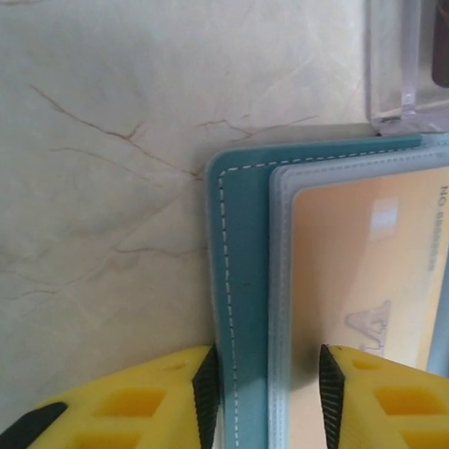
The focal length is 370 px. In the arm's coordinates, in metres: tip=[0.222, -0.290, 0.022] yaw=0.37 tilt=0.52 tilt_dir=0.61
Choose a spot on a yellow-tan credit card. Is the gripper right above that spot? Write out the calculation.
Yellow-tan credit card: at (375, 271)
Going straight down, the gripper lands at: (270, 364)
Offset right in the picture ≈ 0.028 m
Offset up in the picture ≈ 0.021 m
Picture right, in the arm's axes = (cos(yaw), sin(yaw)) = (cos(0.37), sin(0.37)) = (0.932, 0.362)
Picture up, in the arm's axes = (-sin(yaw), cos(yaw)) = (-0.362, 0.932)
Move = offset right × picture right + offset up × picture up = 0.028 × (0.932, 0.362) + 0.021 × (-0.362, 0.932) = (0.018, 0.030) m
New position = tip + move = (0.222, -0.290) + (0.018, 0.030) = (0.240, -0.260) m
Length of the move = √(0.018² + 0.030²) = 0.035 m
Lined up (within 0.02 m)? 0.035 ≥ 0.02, so no
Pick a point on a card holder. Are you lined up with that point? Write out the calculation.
Card holder: at (224, 281)
Going straight down, the gripper lands at: (270, 364)
Offset right in the picture ≈ -0.011 m
Offset up in the picture ≈ 0.026 m
Picture right, in the arm's axes = (cos(yaw), sin(yaw)) = (cos(0.37), sin(0.37)) = (0.932, 0.362)
Picture up, in the arm's axes = (-sin(yaw), cos(yaw)) = (-0.362, 0.932)
Move = offset right × picture right + offset up × picture up = -0.011 × (0.932, 0.362) + 0.026 × (-0.362, 0.932) = (-0.020, 0.020) m
New position = tip + move = (0.222, -0.290) + (-0.020, 0.020) = (0.202, -0.270) m
Length of the move = √((-0.020)² + 0.020²) = 0.028 m
Lined up (within 0.02 m)? 0.028 ≥ 0.02, so no
